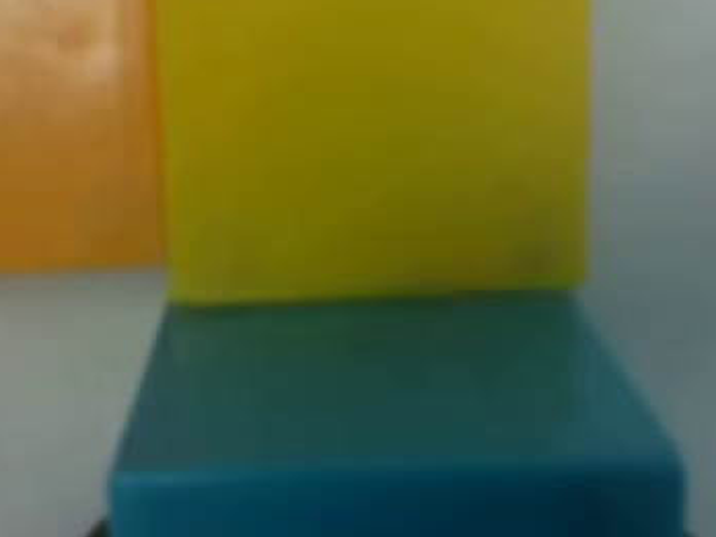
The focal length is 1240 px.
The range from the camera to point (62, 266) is 11.1 centimeters.
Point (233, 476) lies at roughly 8.6 centimeters from the camera.
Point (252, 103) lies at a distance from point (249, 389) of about 2.7 centimeters.
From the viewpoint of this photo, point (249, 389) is 9.8 centimeters away.
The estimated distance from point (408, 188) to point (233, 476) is 3.8 centimeters.
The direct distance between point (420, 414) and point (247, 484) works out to 1.6 centimeters.
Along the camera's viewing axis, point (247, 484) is 8.6 centimeters out.
